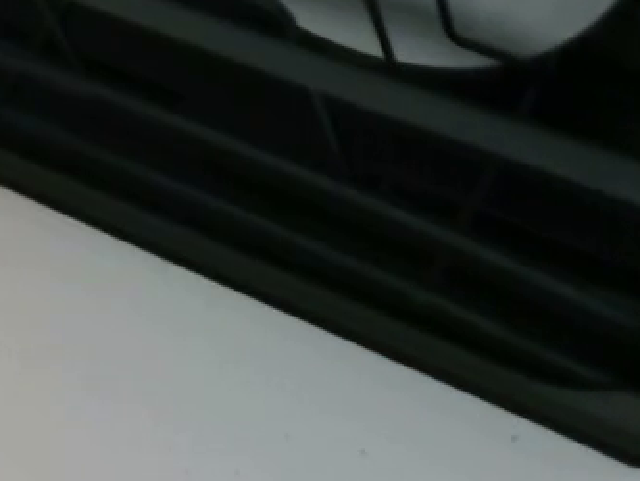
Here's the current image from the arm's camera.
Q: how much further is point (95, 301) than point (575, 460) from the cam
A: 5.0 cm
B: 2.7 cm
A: A
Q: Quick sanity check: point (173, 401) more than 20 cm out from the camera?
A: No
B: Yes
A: B
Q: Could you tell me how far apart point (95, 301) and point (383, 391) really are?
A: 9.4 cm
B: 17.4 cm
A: A
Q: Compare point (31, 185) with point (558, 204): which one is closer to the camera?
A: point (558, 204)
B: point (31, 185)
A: A
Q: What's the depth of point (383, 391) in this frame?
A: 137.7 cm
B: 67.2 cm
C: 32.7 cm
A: C
